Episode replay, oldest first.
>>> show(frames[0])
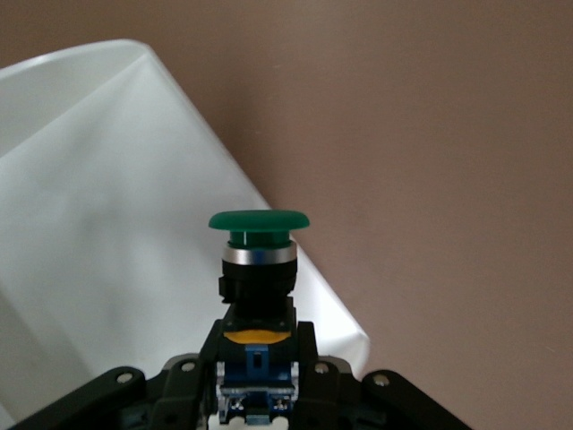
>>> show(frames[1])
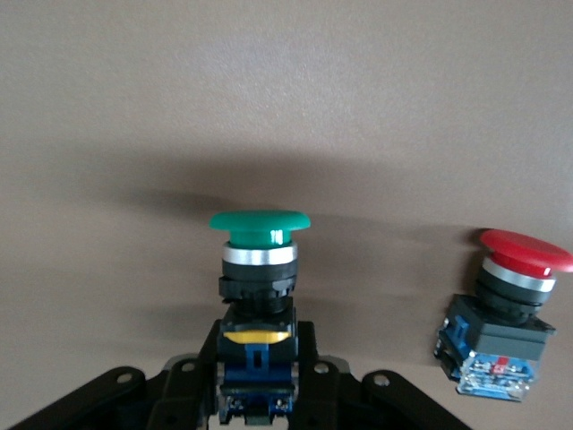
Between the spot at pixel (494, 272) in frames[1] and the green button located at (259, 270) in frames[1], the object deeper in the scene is the spot at pixel (494, 272) in frames[1].
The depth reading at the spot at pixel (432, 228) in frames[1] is 17.3 cm.
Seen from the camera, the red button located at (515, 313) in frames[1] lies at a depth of 16.0 cm.
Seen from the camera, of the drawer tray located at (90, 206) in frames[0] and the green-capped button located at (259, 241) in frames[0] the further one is the drawer tray.
